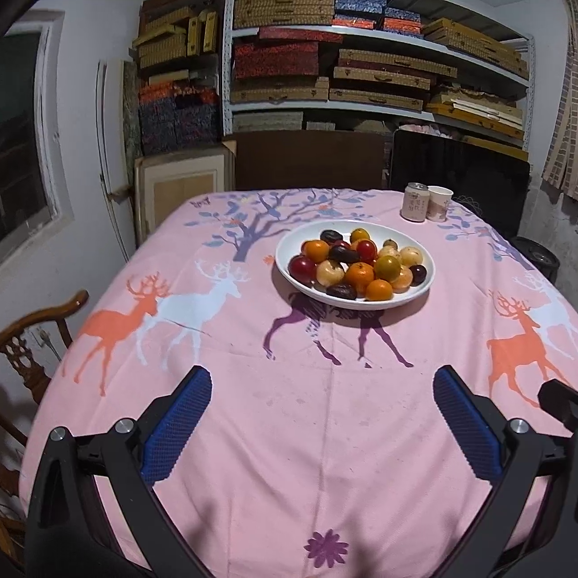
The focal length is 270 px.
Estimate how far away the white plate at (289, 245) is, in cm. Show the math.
Real size ≈ 25.0 cm
Edge pixels: (276, 254), (434, 276)
Size in the image = √((434 - 276)² + (276 - 254)²) = 160 px
Distance = focal length · real size / size in the image = 270 · 25.0 / 160 = 42.2 cm
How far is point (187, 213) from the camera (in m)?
0.64
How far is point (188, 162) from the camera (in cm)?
127.2
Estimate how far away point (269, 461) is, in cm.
20.2
